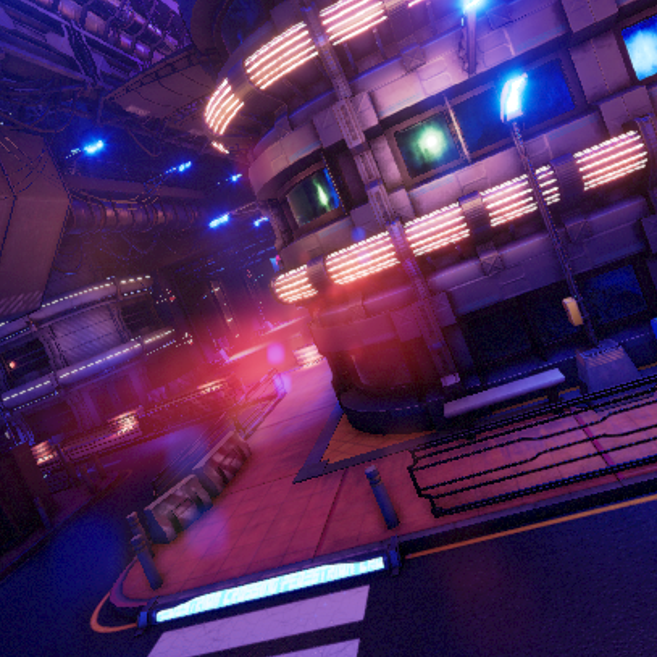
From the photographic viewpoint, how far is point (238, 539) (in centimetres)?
1087

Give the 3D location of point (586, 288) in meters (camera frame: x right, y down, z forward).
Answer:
(5.84, -0.95, 11.67)

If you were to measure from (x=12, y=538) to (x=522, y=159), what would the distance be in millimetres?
18621

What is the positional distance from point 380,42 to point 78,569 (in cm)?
1438

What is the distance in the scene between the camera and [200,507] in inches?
516

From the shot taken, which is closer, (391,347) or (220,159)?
(391,347)

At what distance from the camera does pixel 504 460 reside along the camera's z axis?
9648 mm

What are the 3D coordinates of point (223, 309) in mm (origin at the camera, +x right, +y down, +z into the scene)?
(-10422, -2069, 51168)

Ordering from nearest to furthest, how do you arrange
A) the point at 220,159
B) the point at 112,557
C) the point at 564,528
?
the point at 564,528 → the point at 112,557 → the point at 220,159

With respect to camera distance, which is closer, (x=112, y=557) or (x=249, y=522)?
(x=249, y=522)

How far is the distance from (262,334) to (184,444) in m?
34.7

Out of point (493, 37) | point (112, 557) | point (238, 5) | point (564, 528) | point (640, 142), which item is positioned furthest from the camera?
point (112, 557)

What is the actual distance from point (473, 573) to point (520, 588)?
746 mm

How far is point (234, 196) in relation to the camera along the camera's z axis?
3855 cm

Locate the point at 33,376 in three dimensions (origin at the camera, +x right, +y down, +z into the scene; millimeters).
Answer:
(-20382, 3231, 35787)

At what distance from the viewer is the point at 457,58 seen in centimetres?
1055

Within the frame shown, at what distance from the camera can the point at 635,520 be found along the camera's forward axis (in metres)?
7.15

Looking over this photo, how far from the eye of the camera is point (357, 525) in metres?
9.53

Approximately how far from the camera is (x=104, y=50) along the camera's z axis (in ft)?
70.2

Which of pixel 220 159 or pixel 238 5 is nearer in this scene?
pixel 238 5

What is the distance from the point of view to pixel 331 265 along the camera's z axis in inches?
452

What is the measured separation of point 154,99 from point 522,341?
1560 cm

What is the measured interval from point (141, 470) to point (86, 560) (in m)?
6.95
